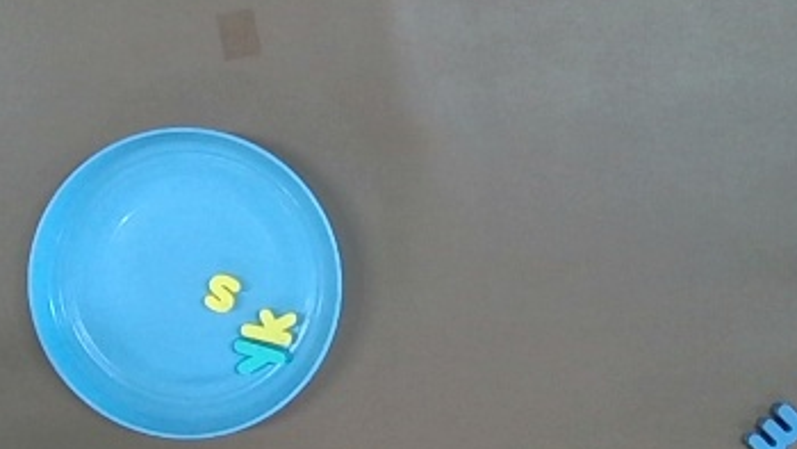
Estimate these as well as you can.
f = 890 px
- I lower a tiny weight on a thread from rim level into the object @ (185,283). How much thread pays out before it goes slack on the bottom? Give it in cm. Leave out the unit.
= 2.0
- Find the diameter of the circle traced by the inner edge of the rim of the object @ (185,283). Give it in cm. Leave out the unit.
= 18.6
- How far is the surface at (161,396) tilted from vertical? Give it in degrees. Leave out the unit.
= 67
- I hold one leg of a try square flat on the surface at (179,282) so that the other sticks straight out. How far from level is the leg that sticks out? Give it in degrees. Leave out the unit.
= 89
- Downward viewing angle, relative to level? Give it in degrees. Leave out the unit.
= 83
